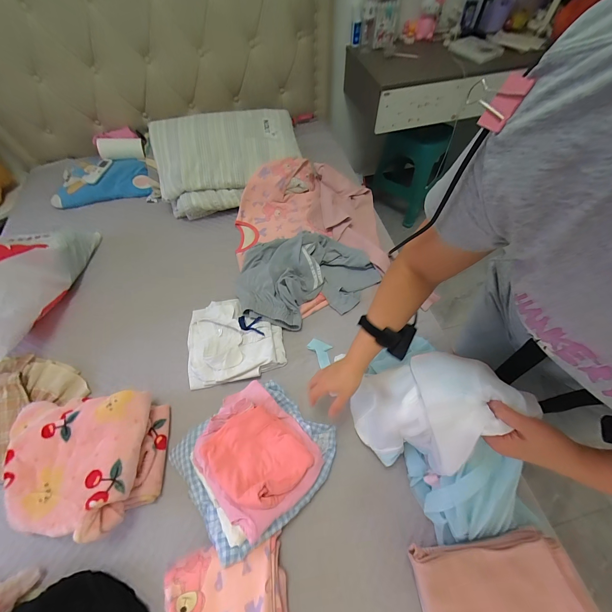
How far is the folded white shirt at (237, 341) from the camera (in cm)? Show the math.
Endpoints: (187, 345), (284, 345)
Physical size ≈ 27.2 cm
Size in pixels = 284 − 187 = 97 px
Focal length ≈ 280 px
Distance = focal length × physical size / size in pixels = 280 × 27.2 / 97 = 78.5 cm
